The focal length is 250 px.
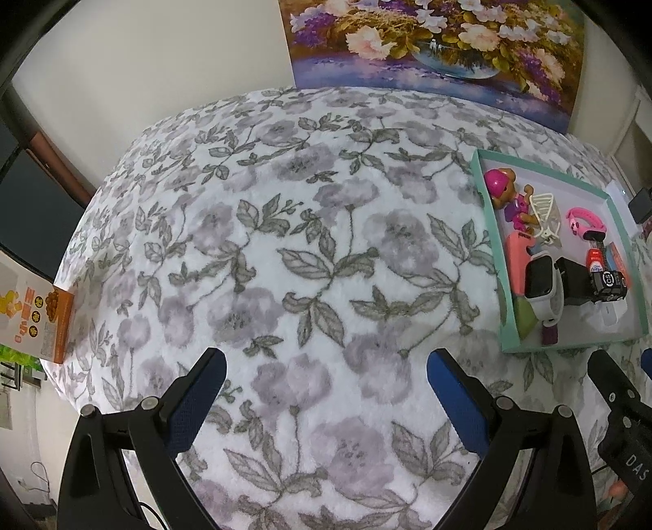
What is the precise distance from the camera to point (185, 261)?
0.854 feet

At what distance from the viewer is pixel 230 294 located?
0.23 metres

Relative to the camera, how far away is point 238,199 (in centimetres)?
28.3

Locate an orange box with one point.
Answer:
(37, 322)

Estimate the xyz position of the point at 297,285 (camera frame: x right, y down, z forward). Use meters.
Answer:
(-0.025, 0.005, 0.228)

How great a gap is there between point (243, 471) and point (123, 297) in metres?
0.26

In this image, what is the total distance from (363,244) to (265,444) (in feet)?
0.67

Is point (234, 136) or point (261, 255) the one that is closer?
point (261, 255)

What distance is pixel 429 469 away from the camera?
147 mm

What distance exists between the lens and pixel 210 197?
0.28m

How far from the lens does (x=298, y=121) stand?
339 millimetres

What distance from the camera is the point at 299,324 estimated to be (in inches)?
8.40

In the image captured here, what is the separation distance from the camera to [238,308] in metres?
0.23

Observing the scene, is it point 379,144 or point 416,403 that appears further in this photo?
point 379,144

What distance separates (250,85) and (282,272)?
0.48 metres

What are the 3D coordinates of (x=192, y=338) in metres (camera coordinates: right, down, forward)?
(-0.132, 0.058, 0.221)

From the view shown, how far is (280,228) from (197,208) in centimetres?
12.8

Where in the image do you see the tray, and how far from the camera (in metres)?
(498,250), 0.189 metres

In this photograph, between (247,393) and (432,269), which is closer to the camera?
(247,393)
